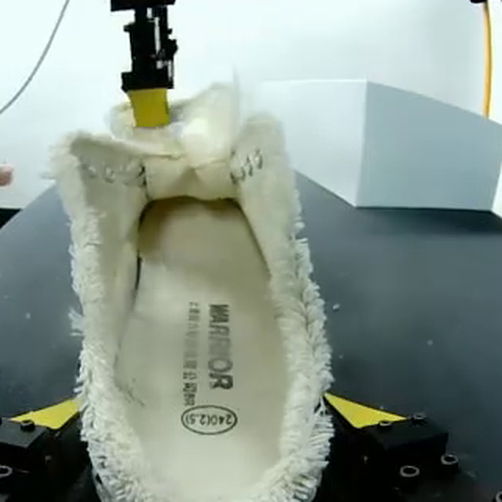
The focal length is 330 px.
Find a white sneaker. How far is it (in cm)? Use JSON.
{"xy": [205, 352], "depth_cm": 12.5}
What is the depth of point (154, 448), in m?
0.09
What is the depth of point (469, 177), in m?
0.34
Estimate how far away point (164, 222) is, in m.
0.18
